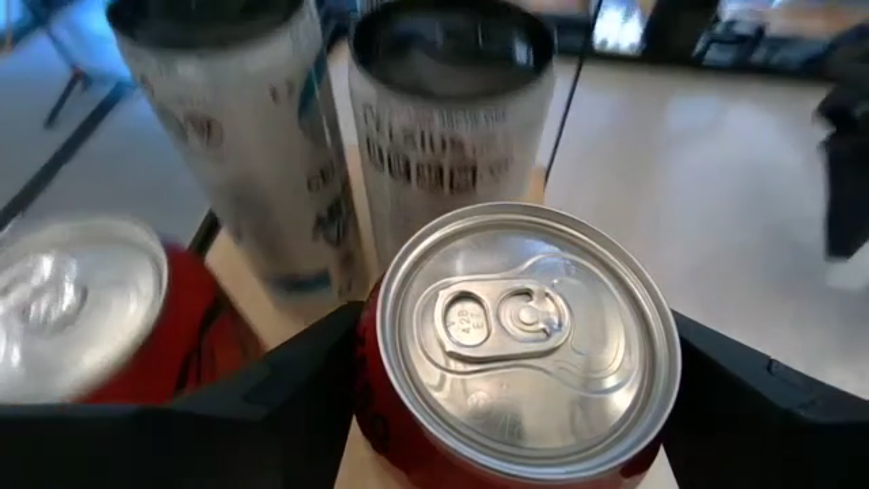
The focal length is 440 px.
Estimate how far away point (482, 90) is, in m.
0.110
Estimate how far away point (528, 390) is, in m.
0.073
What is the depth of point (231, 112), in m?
0.125
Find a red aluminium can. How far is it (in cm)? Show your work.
Pixel: (523, 345)
Edges: (359, 345), (679, 345)
Span in the image = 679 − 359 = 320 px
Real span ≈ 5.8 cm
Depth = focal length × real span ÷ span in the image = 440 × 5.8 ÷ 320 = 8.0 cm
